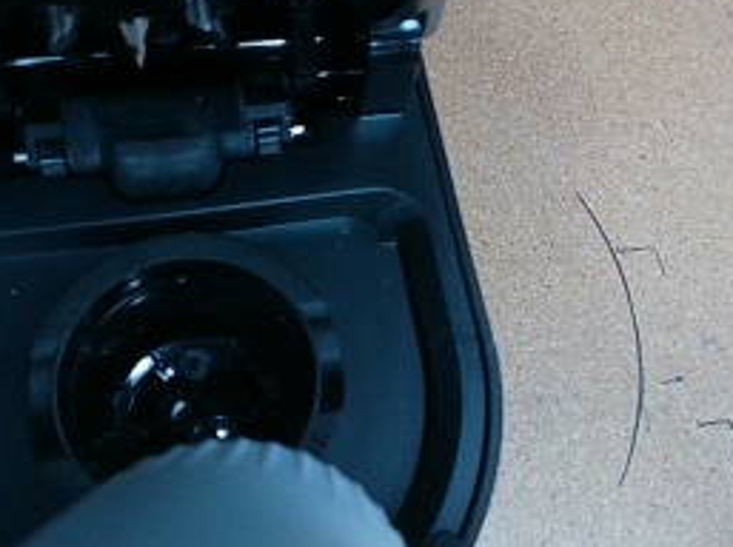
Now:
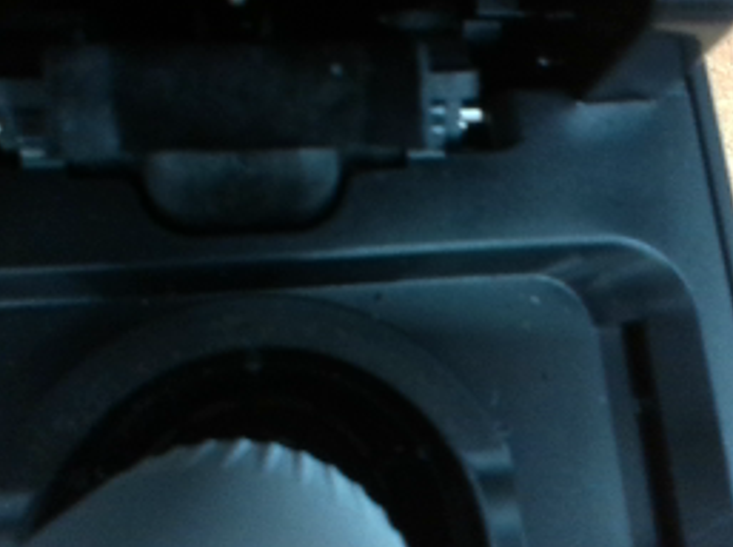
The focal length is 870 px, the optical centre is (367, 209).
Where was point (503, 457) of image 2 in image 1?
[322, 308]
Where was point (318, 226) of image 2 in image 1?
[210, 193]
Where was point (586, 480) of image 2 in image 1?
[378, 327]
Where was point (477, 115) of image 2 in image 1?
[301, 129]
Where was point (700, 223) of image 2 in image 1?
[429, 177]
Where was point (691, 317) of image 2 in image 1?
[426, 228]
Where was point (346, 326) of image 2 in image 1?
[230, 246]
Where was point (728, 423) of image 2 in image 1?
[447, 281]
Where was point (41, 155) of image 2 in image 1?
[53, 166]
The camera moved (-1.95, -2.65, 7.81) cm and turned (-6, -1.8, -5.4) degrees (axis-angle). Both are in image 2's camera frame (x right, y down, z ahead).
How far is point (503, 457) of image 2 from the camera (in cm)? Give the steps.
In image 1: (322, 308)
Lens distortion: small
Corrected for the turn = (322, 308) rotated by (6, 1.8, 5.4) degrees = (345, 213)
Parallax in y = 213 − 457 = -244 px
Pixels from centre = 213 − 209 = 4 px
Depth = (focal length × move down − pixels from centre × move ahead) ÷ parallax = (870 × (-2.65) − 4 × 7.81) ÷ (-244) = (-2305.5 − 31.24) ÷ (-244) = -2336.74 ÷ (-244) = 9.6 cm
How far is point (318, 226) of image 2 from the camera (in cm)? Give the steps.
In image 1: (210, 193)
Lens distortion: small
Corrected for the turn = (210, 193) rotated by (6, 1.8, 5.4) degrees = (243, 88)
Parallax in y = 88 − 226 = -138 px
Pixels from centre = 88 − 209 = -121 px
Depth = (focal length × move down − pixels from centre × move ahead) ÷ parallax = (870 × (-2.65) − (-121) × 7.81) ÷ (-138) = (-2305.5 − (-945.01)) ÷ (-138) = -1360.49 ÷ (-138) = 9.9 cm
